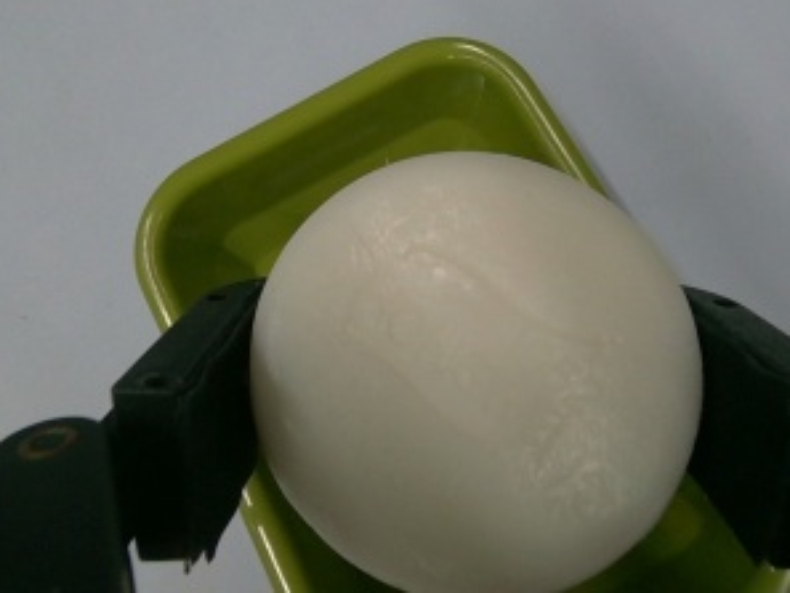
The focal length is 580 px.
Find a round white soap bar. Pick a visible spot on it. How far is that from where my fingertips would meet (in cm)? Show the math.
Where the fingertips would meet: pixel (449, 307), depth: about 11.2 cm
Round white soap bar: pixel (477, 360), depth: about 6.2 cm
Ahead = object depth - fingertip depth = 6.2 - 11.2 = -5.0 cm
Right of the fingertips: about -0.1 cm
Down from the fingertips: about 0.3 cm
Total distance = sqrt(ahead^2 + right^2 + down^2) = sqrt((-5.0)^2 + (-0.1)^2 + 0.3^2) = 5.0 cm
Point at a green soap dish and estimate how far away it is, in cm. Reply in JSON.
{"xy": [445, 97], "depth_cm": 13.0}
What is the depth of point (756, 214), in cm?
14.5
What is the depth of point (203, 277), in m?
0.13
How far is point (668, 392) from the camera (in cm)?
6.7
